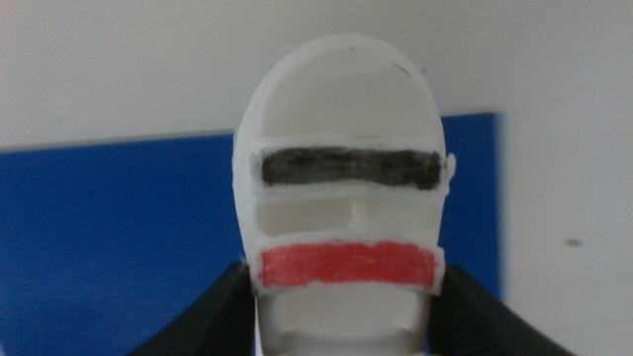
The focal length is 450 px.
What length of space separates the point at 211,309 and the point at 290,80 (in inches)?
2.04

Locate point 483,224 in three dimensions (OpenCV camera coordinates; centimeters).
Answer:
(6.6, 1.9, 17.8)

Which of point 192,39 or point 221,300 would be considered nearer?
point 221,300

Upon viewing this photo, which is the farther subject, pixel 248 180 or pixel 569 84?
pixel 569 84

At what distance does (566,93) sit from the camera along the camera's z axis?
16.6 centimetres

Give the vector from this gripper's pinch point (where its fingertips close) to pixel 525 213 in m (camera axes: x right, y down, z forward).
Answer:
(0.075, -0.017, 0.058)

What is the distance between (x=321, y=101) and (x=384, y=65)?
1.7 centimetres

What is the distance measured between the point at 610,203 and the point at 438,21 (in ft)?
0.318

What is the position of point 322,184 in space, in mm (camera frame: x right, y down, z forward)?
(1, 2, 97)

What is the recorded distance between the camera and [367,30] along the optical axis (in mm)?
163

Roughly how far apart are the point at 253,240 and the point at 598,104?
0.141 m

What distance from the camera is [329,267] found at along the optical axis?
9.6 cm

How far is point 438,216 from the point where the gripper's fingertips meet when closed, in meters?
0.067

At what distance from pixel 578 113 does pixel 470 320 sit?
0.371ft

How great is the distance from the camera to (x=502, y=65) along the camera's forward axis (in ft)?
0.542

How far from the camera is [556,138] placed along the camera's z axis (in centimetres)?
17.0

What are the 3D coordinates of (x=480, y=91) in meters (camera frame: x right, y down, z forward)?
(0.061, -0.032, 0.168)

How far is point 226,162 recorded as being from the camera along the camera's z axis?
6.28 inches

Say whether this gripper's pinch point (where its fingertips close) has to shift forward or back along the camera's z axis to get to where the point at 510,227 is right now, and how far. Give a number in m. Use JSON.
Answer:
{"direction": "forward", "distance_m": 0.059}

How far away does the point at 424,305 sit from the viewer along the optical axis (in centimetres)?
11.0

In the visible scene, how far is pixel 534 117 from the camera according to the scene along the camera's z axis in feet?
0.554

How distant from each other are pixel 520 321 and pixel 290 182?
5.4cm

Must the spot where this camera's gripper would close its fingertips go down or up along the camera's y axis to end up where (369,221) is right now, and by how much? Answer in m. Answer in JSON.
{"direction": "up", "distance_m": 0.022}

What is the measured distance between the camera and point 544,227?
17.7 cm

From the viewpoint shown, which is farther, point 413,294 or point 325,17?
point 325,17
